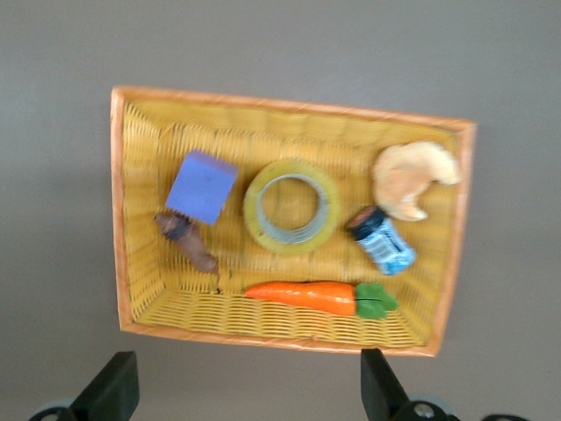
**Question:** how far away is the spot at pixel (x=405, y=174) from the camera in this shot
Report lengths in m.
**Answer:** about 0.429 metres

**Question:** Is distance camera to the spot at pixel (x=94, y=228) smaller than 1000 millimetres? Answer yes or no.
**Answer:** yes

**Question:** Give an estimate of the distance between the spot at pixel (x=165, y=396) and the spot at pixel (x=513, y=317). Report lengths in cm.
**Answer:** about 50.0 centimetres

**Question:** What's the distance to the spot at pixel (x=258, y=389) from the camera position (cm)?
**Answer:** about 53.4 centimetres

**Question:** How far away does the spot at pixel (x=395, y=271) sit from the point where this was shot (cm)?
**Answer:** about 46.1 centimetres

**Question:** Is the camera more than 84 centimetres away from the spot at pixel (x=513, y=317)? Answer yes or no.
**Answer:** no

